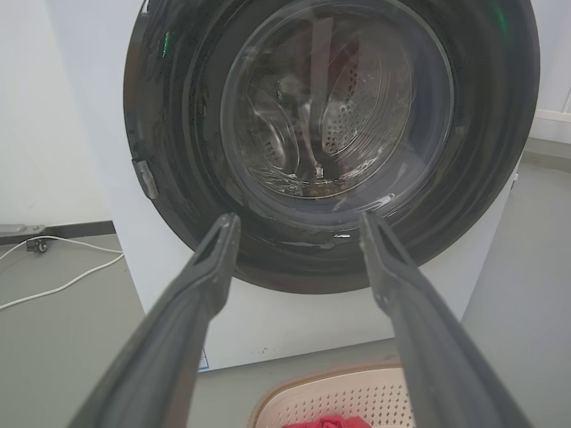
Operator: how about the spot at (5, 19), is it farther than 30 cm from the camera
Answer yes or no.
Robot: Yes.
Operator: hey which is further back, the spot at (385, 69) or the basket at (334, 394)
Answer in a sentence.
Robot: I think the basket at (334, 394).
Operator: How far away does the spot at (293, 11) sit from the point where this was shot (cm)? Tell me briefly.
Robot: Around 32.7 cm.
Operator: The spot at (396, 195) vs the spot at (471, 59), which is nearer the lens? Answer in a sentence.
Robot: I'd say the spot at (471, 59).
Operator: How far does the spot at (433, 96) lie from the point of view of this shot (cm)? Tell me briefly.
Robot: 39.5 cm from the camera.
